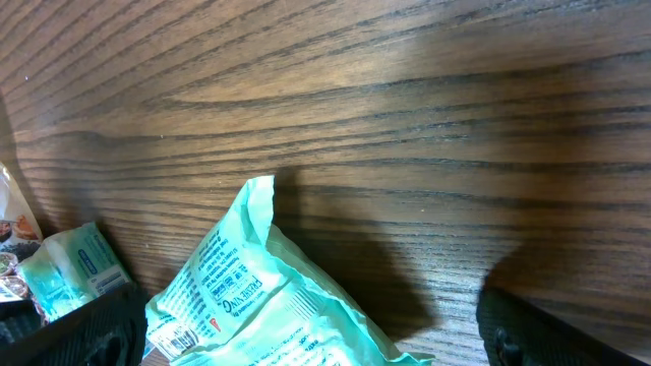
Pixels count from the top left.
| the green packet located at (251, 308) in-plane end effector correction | left 21 millimeters, down 5 millimeters |
